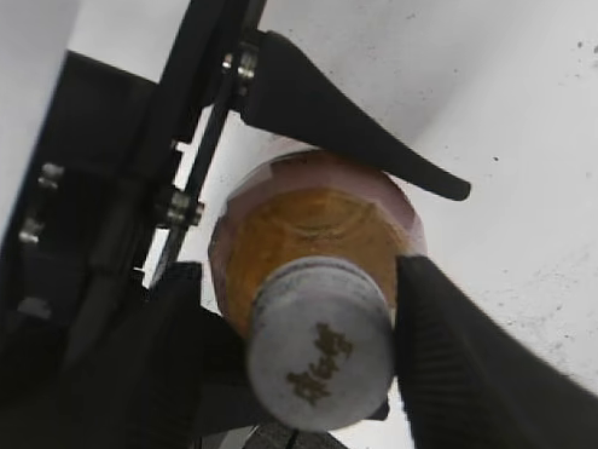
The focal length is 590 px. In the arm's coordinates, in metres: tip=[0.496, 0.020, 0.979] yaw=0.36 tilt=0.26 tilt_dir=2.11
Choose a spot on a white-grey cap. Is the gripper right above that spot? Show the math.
White-grey cap: at (318, 355)
Where the gripper would land: (300, 305)
Gap right in the image ≈ 0.004 m
Gap up in the image ≈ -0.005 m
Image right, in the arm's axes = (cos(yaw), sin(yaw)) = (cos(0.36), sin(0.36)) = (0.936, 0.352)
Image up, in the arm's axes = (-sin(yaw), cos(yaw)) = (-0.352, 0.936)
Move = gap right · image right + gap up · image up = 0.004 · (0.936, 0.352) + (-0.005) · (-0.352, 0.936) = (0.006, -0.003) m
New position = tip + move = (0.496, 0.020) + (0.006, -0.003) = (0.502, 0.017) m
Length of the move = √(0.006² + (-0.003)²) = 0.007 m
Lined up (within 0.02 m)? 0.007 < 0.02, so yes
